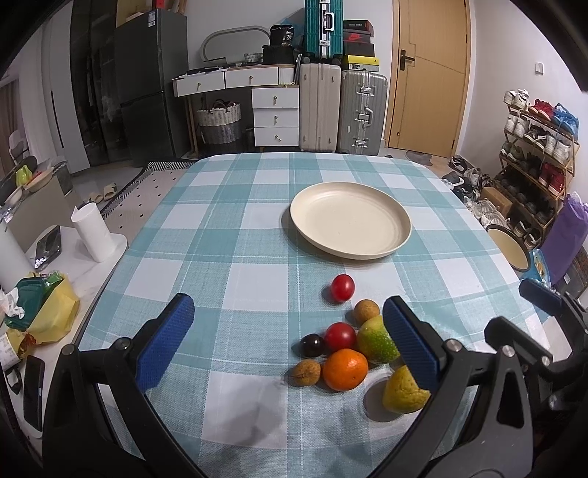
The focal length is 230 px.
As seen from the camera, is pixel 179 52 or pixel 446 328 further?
pixel 179 52

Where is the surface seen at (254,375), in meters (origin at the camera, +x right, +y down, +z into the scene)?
(-0.034, 0.146, 0.192)

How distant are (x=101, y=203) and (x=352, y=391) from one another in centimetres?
207.1

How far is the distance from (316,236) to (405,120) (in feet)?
8.501

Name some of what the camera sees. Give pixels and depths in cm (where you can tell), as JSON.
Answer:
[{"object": "cream plate", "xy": [350, 224], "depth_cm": 37.5}, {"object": "yellow guava", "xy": [404, 390], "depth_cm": 13.5}, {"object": "yellow bag", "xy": [44, 313]}, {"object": "green guava", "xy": [376, 338], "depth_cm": 17.9}, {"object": "shoe rack", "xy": [536, 147]}, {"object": "red tomato", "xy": [343, 288], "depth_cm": 25.3}]

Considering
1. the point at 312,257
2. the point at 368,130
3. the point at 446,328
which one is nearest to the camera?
the point at 446,328

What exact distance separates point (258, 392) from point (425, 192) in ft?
1.783

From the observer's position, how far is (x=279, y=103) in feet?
5.201

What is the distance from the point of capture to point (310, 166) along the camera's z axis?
0.562m

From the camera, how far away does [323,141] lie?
69.53 inches

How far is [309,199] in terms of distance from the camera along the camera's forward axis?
0.424 metres

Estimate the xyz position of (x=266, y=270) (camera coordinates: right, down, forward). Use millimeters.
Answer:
(-29, 54, 303)

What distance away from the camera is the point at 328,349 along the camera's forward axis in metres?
0.214

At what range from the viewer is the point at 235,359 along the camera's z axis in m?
0.205

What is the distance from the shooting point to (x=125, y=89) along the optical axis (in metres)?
1.440

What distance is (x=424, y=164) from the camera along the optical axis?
79.50 inches

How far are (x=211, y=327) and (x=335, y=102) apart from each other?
1778mm

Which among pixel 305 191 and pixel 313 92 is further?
pixel 313 92
